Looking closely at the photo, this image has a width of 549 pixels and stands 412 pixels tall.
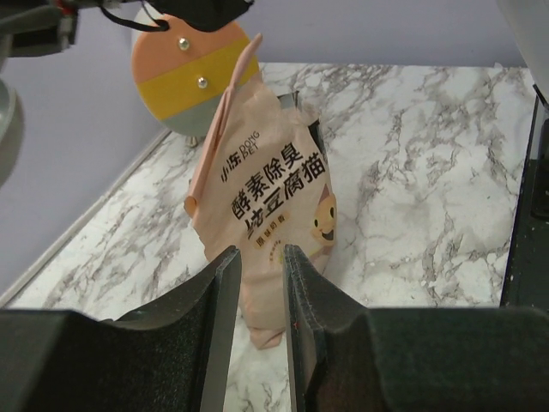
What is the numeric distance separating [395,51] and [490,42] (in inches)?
7.18

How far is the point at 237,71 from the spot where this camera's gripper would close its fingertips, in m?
0.202

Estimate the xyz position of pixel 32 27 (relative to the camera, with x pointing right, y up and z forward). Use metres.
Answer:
(-0.194, 0.144, 0.263)

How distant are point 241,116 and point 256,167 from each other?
0.162 feet

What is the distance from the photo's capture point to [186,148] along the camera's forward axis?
2.458 feet

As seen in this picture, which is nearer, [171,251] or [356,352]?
[356,352]

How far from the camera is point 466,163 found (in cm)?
52.3

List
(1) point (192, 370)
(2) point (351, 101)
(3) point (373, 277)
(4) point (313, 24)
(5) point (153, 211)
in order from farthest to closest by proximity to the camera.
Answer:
(4) point (313, 24), (2) point (351, 101), (5) point (153, 211), (3) point (373, 277), (1) point (192, 370)

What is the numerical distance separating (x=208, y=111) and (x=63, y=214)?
36.0 cm

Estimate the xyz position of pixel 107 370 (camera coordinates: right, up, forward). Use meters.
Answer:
(-0.020, -0.019, 0.040)

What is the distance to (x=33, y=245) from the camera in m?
0.641

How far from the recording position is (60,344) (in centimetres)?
3.1

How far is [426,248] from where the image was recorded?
45.3 cm

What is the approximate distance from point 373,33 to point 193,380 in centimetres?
83.7

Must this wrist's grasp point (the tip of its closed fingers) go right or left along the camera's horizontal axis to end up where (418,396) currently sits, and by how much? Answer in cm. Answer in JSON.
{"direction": "right", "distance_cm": 1.9}

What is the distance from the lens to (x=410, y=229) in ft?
1.562

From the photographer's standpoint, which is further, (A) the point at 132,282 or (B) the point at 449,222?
(A) the point at 132,282

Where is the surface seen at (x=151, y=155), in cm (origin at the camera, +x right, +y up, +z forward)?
(-28.9, 12.5, 76.7)

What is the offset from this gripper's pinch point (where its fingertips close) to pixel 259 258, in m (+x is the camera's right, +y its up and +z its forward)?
(-0.011, -0.030, 0.192)

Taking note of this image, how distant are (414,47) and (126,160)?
2.264ft

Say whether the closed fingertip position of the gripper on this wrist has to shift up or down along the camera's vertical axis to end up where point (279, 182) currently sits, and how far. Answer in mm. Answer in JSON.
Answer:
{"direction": "up", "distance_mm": 47}

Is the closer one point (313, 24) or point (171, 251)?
point (171, 251)

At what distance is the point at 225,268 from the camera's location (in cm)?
11.0

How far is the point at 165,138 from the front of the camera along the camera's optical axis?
0.797 metres

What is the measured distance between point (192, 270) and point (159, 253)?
0.082 metres

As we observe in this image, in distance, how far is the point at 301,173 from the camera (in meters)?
0.363

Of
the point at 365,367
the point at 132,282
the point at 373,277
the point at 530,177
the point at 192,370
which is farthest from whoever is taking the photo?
the point at 132,282
